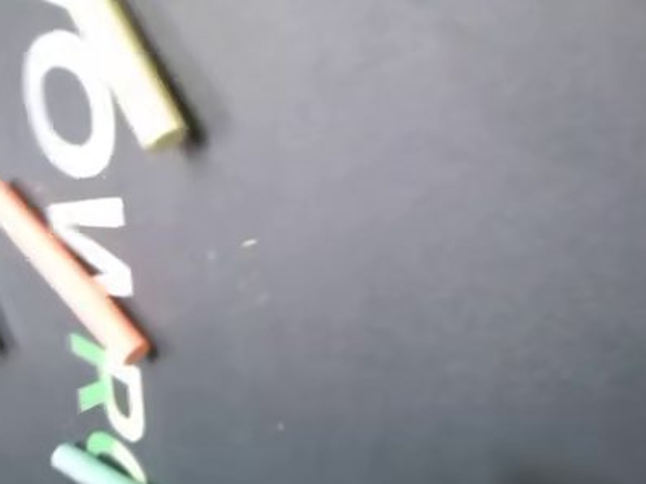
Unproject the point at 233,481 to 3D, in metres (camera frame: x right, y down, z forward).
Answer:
(-0.025, 0.069, 0.155)

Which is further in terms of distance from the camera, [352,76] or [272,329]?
[272,329]

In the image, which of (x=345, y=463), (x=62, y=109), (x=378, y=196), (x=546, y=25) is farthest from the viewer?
(x=62, y=109)

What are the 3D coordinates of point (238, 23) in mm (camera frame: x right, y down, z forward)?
(-17, -43, 114)

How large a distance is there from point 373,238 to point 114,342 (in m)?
0.09

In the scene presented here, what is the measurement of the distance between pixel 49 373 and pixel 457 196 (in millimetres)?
179

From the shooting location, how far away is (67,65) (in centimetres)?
14.9

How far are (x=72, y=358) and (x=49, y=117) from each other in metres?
0.09

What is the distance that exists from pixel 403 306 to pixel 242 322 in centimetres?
4.5

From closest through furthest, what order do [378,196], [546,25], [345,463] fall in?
[546,25]
[378,196]
[345,463]

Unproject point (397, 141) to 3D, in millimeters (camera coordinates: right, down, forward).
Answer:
(13, -17, 102)

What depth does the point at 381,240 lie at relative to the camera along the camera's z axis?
108mm

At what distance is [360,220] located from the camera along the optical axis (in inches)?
4.33

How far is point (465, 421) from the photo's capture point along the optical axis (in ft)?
0.35

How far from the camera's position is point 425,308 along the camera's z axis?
0.351 feet

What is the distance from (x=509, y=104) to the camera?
9.1 cm

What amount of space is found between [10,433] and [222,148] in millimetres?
210

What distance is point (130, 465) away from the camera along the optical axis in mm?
188

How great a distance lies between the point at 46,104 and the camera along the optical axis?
0.16 metres

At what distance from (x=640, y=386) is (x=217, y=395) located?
99 mm

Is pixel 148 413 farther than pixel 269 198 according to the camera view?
Yes

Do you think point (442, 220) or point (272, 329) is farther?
point (272, 329)

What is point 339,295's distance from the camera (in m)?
0.12
